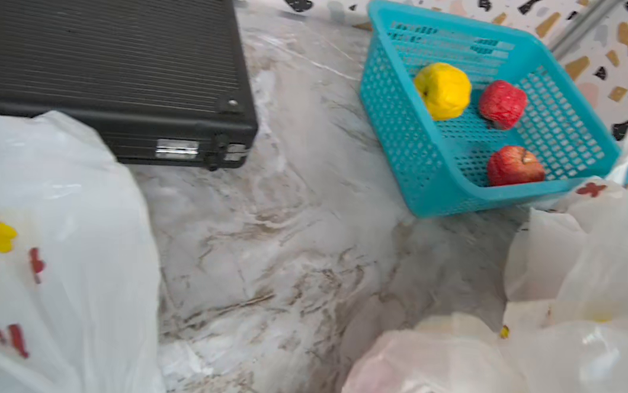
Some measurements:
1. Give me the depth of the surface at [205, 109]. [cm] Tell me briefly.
The range from the camera to the surface at [205, 109] is 33cm.
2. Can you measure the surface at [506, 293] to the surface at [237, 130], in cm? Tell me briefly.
The straight-line distance between the surface at [506, 293] and the surface at [237, 130] is 34cm.
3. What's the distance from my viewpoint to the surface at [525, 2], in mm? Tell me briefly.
The distance from the camera to the surface at [525, 2] is 693mm.
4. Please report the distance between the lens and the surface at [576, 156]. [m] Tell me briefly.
Seen from the camera, the surface at [576, 156] lies at a depth of 0.56m.
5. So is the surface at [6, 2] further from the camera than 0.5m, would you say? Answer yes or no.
no
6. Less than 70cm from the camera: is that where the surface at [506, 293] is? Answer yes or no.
yes
